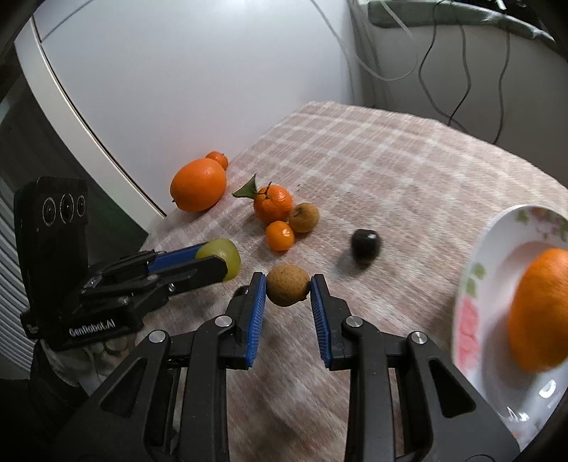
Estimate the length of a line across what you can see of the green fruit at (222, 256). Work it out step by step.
True size ~ 3.0 cm
Endpoints: (206, 243), (239, 270)
Size in the image = sqrt((239 - 206)**2 + (270 - 243)**2) = 43 px
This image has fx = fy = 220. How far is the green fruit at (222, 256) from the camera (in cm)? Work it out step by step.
Distance = focal length * true size / size in the image = 220 * 3.0 / 43 = 15.3 cm
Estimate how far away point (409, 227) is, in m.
0.158
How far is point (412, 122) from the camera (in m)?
0.238
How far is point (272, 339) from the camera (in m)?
0.142
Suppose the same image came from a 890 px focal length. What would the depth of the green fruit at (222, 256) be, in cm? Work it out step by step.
Distance = focal length * true size / size in the image = 890 * 3.0 / 43 = 62.1 cm
